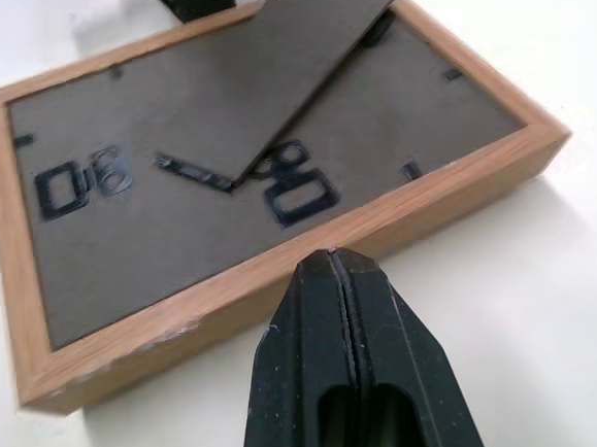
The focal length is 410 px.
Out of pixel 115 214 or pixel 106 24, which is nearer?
pixel 115 214

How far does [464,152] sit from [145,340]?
11.7cm

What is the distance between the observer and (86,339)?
0.110 metres

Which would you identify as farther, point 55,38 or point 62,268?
point 55,38

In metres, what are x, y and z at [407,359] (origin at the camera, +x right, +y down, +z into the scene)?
(0.016, 0.021, 0.061)

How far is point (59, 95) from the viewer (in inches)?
6.72

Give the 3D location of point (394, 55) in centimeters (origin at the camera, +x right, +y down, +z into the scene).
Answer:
(4.0, -7.1, 17.2)

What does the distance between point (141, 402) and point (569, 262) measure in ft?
0.483

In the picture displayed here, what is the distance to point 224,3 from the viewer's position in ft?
0.671

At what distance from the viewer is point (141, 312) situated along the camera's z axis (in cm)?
11.3

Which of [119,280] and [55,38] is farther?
[55,38]

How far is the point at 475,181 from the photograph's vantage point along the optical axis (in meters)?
0.133

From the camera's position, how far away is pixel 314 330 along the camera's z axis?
66 millimetres

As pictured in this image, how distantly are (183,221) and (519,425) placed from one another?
0.116 meters

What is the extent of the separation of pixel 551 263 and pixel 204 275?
11.7 cm

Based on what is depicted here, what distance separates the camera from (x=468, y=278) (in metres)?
0.138

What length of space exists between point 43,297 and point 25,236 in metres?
0.025

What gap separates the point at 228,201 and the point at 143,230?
2.8 centimetres

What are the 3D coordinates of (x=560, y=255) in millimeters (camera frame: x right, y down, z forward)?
(91, 11, 142)

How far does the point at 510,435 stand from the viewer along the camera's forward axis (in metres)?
0.113

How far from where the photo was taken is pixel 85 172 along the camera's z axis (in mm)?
143
